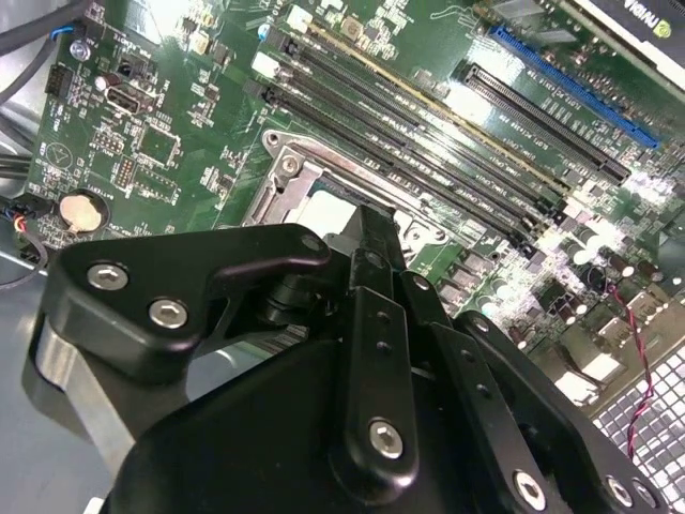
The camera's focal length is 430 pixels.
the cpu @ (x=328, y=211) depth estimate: 0.20 m
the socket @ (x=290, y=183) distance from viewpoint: 0.20 m
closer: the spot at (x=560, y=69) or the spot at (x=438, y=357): the spot at (x=438, y=357)
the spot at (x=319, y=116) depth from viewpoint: 0.19 m
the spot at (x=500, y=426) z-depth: 0.08 m
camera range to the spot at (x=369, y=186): 0.20 m
